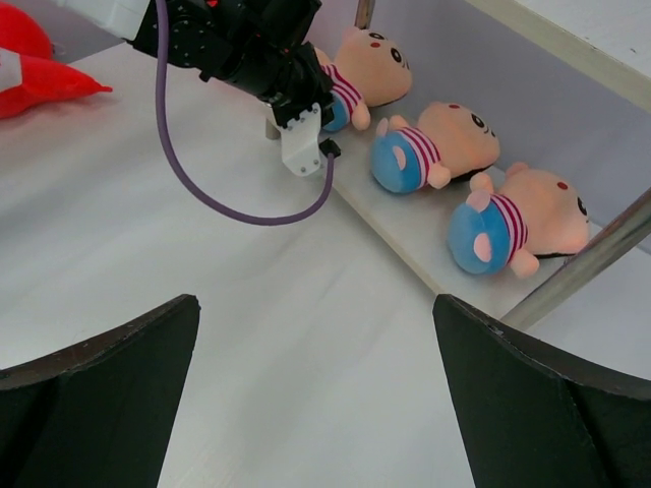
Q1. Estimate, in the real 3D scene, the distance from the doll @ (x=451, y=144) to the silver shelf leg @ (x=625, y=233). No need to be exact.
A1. 248 mm

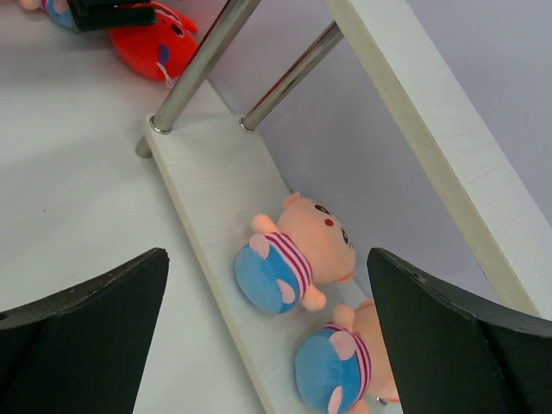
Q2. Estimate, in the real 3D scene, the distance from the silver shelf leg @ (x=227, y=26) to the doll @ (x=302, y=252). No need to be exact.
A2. 256 mm

